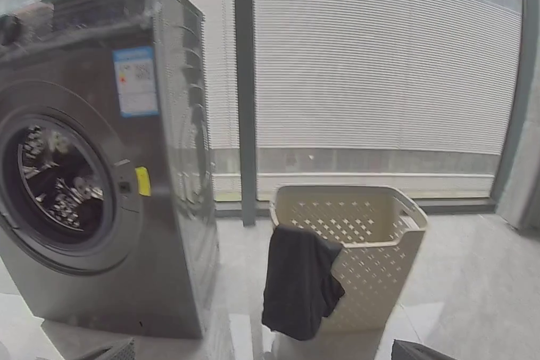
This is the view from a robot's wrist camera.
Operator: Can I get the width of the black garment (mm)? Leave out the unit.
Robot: 180
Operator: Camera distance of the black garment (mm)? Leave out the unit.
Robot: 575
